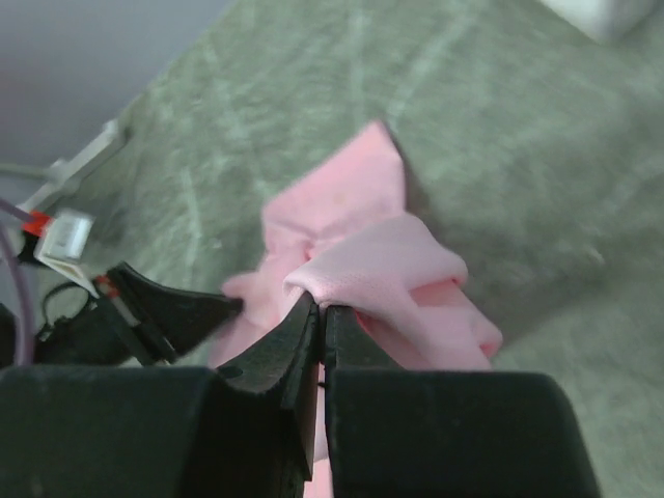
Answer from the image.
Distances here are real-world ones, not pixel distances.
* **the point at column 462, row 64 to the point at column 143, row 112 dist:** 471 mm
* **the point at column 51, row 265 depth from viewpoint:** 317 mm
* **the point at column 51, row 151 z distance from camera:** 680 mm
